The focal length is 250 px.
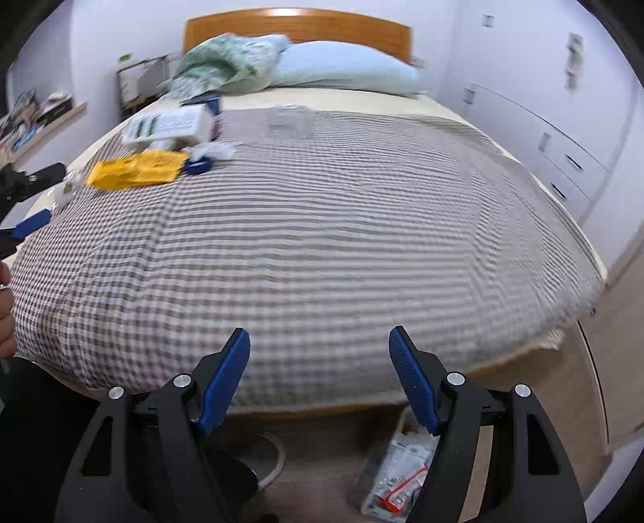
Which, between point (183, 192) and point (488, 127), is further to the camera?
point (488, 127)

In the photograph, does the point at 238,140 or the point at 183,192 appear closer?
the point at 183,192

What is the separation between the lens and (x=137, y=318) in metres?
0.20

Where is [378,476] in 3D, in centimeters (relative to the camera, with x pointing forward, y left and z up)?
(34.7, -11.4, -41.2)

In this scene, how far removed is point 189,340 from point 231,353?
138 mm

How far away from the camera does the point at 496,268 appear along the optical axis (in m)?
0.30

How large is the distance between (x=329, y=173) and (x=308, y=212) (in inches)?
4.90

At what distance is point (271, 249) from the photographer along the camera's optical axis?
0.894 feet

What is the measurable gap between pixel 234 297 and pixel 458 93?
7.372 ft

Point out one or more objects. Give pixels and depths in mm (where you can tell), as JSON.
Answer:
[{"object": "bin", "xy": [399, 479]}, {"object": "bed", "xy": [342, 225], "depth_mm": 313}, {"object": "white carton", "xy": [169, 123], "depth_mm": 363}, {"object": "yellow wrapper", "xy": [137, 169], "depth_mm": 330}]

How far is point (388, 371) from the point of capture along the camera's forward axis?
230mm

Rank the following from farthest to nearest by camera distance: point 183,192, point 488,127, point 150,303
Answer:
point 488,127 → point 183,192 → point 150,303

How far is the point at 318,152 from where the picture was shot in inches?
18.37

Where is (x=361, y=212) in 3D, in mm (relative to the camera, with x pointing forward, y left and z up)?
(338, -57, 77)

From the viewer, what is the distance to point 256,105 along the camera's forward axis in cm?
73.7

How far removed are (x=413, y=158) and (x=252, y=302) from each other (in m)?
0.49

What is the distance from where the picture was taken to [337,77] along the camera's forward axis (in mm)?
1003

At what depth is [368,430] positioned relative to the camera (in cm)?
55.1
